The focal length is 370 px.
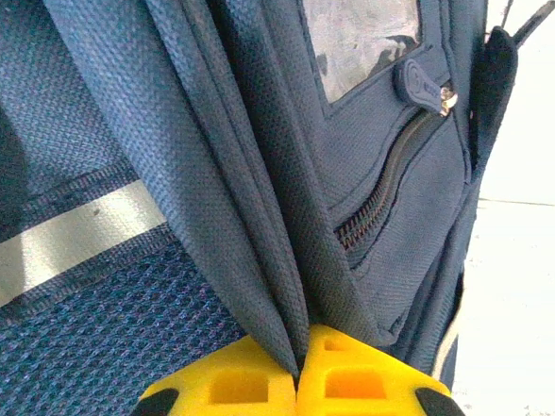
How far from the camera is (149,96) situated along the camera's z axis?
2.40 inches

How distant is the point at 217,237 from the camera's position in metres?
0.068

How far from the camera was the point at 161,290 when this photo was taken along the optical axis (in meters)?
0.092

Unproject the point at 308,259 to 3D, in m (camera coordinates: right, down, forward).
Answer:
(0.007, 0.012, 0.086)

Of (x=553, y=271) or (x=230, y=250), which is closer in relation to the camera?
(x=230, y=250)

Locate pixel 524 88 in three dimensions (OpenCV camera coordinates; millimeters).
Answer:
(334, -162, 488)

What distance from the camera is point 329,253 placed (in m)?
0.087

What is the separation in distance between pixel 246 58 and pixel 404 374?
0.067 metres

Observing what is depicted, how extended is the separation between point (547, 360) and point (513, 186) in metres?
0.307

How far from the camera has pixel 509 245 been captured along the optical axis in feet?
2.273

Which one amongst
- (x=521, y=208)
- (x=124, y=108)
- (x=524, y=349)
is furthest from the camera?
(x=521, y=208)

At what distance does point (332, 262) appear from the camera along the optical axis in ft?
0.287

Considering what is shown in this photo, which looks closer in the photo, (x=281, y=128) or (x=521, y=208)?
(x=281, y=128)

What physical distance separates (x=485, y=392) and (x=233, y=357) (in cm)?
68.8

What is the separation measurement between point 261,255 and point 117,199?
3.6cm

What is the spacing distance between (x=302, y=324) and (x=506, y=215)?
0.787 m

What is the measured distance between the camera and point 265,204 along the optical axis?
74 millimetres

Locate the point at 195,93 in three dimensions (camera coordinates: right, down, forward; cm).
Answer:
(-1.4, -2.0, 6.4)

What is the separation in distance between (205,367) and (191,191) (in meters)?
0.034

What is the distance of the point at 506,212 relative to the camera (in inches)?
28.49

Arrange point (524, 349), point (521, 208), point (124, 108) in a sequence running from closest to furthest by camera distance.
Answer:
point (124, 108)
point (524, 349)
point (521, 208)

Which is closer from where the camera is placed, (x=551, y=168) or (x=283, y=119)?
(x=283, y=119)

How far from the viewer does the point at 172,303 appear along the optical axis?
93mm
